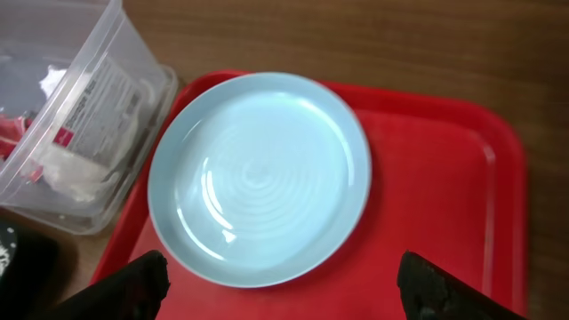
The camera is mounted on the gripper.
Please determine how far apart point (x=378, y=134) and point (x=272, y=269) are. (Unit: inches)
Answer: About 5.6 inches.
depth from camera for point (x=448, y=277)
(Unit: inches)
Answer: About 2.9 inches.
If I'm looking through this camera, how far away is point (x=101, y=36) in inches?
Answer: About 8.3 inches.
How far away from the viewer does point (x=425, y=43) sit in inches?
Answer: About 11.2 inches.
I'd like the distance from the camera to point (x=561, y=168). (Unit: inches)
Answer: About 8.6 inches.
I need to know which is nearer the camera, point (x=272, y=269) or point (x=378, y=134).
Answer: Point (x=272, y=269).
